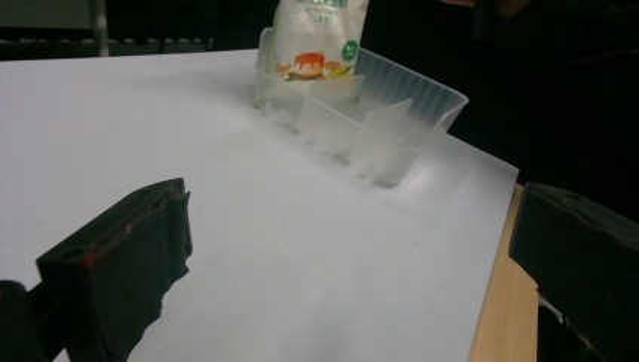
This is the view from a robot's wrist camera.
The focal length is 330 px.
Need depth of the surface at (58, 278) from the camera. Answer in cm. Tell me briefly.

Measured from the camera, the surface at (58, 278) is 5.4 cm away.

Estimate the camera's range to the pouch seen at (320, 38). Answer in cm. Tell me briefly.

In this image, the depth of the pouch seen at (320, 38) is roughly 39.1 cm.

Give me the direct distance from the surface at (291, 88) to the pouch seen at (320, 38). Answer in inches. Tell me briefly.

distance from the surface at (291, 88) to the pouch seen at (320, 38) is roughly 3.1 in

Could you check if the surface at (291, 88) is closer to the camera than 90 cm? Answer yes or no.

yes

